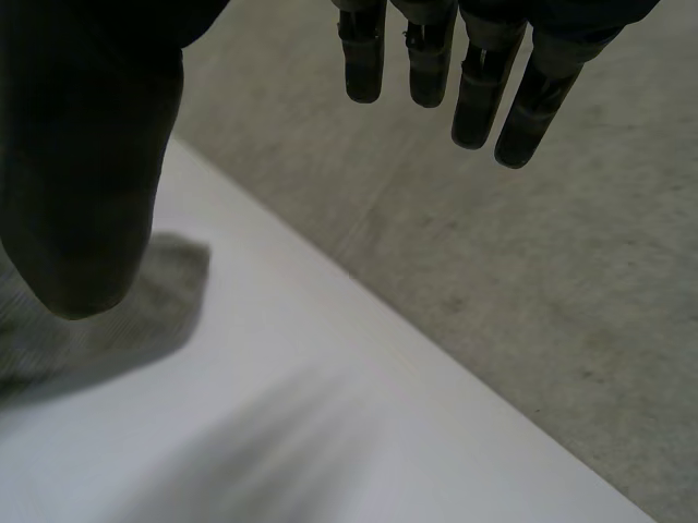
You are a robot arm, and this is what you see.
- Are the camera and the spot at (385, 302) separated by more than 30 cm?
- Yep
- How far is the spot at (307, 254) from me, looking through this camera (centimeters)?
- 71.6 cm
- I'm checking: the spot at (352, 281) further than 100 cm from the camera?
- Nope
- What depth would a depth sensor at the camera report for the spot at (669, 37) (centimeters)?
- 52.6 cm
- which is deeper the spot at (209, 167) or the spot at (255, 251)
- The spot at (209, 167)
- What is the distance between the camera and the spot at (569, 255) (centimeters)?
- 59.5 cm
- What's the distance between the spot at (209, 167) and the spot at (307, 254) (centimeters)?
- 27.7 cm
